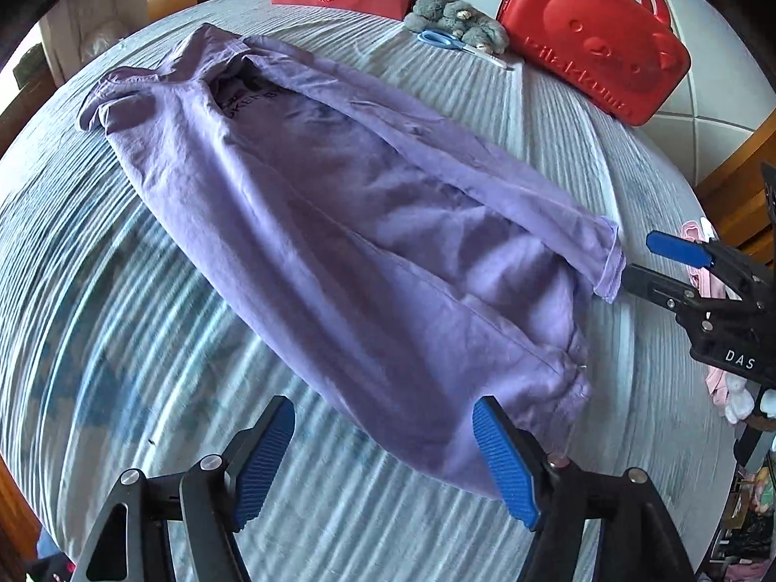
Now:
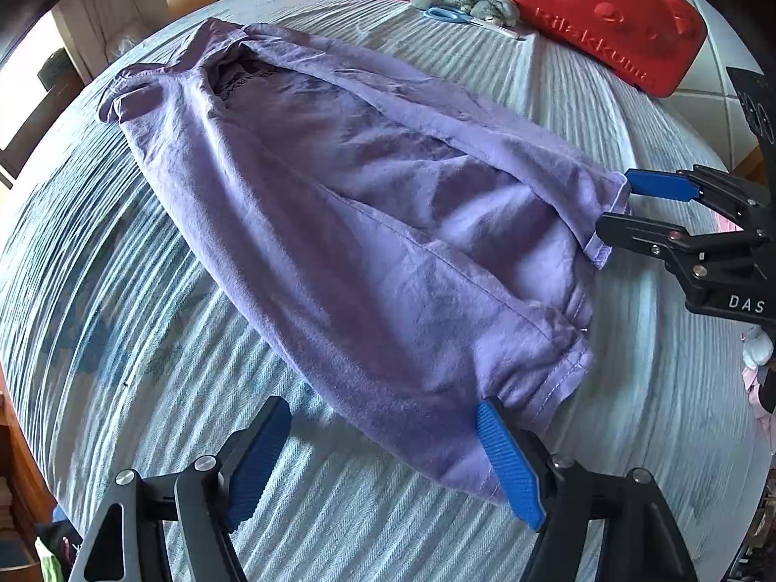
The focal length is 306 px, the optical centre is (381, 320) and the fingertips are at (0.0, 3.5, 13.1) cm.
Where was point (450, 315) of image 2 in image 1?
[484, 362]
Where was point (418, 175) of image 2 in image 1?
[444, 227]
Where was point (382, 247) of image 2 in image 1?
[421, 302]
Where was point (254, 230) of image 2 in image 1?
[296, 281]
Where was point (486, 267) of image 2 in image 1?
[510, 318]
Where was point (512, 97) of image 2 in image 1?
[510, 137]
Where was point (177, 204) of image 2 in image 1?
[197, 243]
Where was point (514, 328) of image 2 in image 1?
[534, 369]
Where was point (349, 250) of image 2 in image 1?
[392, 305]
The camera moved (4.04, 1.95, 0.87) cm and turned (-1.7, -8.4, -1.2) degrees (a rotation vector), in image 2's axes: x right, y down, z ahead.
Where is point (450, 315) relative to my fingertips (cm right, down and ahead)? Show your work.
Match in image 1: (484, 362)
Lens distortion: small
Corrected for the turn = (484, 362) rotated by (1.7, 8.4, 1.2) degrees = (536, 358)
Shift in x = 536 − 450 = 86 px
Pixels from centre = 536 − 381 = 155 px
Depth = (focal length × move right − pixels from centre × move ahead) / shift = (306 × 4.04 − 155 × 0.87) / 86 = (1236.24 − 134.85) / 86 = 1101.39 / 86 = 12.8 cm
Right of the camera = (x − centre x) × depth / focal length = (450 − 381) × 12.8 / 306 = 2.9 cm
Down from the camera = (y − centre y) × depth / focal length = (315 − 320) × 12.8 / 306 = -0.2 cm
Offset = (right, down, depth) − fingertips = (2.9, -0.2, 12.8) − (0.0, 3.5, 13.1) = (2.9, -3.7, -0.3) cm
Would the fingertips close on that exact spot? no
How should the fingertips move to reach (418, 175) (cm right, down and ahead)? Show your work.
Match in image 1: (444, 227)
Lens distortion: small
Corrected for the turn = (444, 227) rotated by (1.7, 8.4, 1.2) degrees = (496, 215)
Shift in x = 496 − 418 = 78 px
Pixels from centre = 496 − 381 = 115 px
Depth = (focal length × move right − pixels from centre × move ahead) / shift = (306 × 4.04 − 115 × 0.87) / 78 = (1236.24 − 100.05) / 78 = 1136.19 / 78 = 14.6 cm
Right of the camera ≈ 1.9 cm
Down from the camera ≈ -7.6 cm
Offset = (right, down, depth) − fingertips = (1.9, -7.6, 14.6) − (0.0, 3.5, 13.1) = (1.9, -11.1, 1.5) cm
Would the fingertips close on that exact spot? no
